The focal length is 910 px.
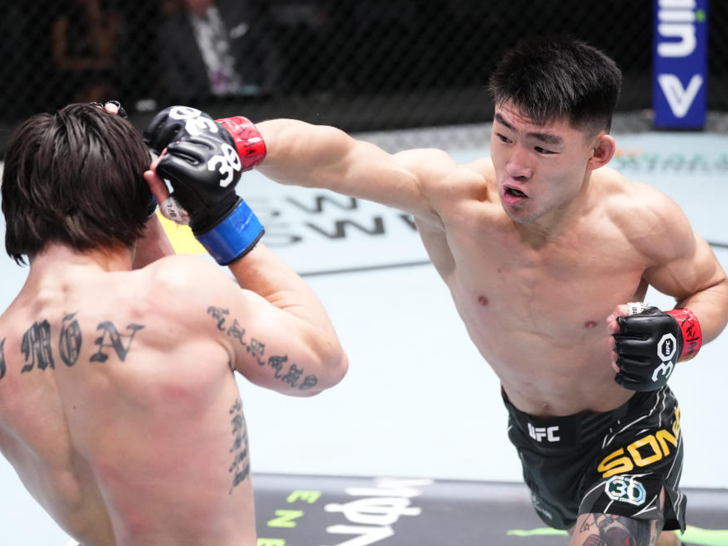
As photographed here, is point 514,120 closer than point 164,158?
No

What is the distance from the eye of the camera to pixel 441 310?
11.8 ft

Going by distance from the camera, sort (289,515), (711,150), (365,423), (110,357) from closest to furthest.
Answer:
(110,357), (289,515), (365,423), (711,150)

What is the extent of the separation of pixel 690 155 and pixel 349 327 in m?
3.15

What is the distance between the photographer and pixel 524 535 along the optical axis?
7.07ft

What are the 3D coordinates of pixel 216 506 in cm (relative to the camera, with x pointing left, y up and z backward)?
(20, -31, -122)

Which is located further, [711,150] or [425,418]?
[711,150]

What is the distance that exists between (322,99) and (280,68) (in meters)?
0.43

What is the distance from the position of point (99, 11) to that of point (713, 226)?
439 centimetres

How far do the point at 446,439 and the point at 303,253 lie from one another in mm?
1749

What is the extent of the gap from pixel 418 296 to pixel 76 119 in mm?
2623

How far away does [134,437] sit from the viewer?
1.16 meters

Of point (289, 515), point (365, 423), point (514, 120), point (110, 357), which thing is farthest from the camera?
point (365, 423)

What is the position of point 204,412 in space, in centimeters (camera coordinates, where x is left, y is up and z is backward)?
(21, -18, -118)

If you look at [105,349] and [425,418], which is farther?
[425,418]

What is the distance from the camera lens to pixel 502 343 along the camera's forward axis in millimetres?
1891

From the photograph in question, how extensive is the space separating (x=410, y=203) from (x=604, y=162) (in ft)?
1.24

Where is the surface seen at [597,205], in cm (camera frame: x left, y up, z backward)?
(-47, 14, -182)

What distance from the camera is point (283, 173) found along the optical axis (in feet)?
5.39

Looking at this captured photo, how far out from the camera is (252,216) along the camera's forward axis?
1.33 meters

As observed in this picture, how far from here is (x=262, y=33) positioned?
6.90 metres

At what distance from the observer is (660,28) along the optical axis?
6062 millimetres

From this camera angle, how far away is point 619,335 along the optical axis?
5.33ft
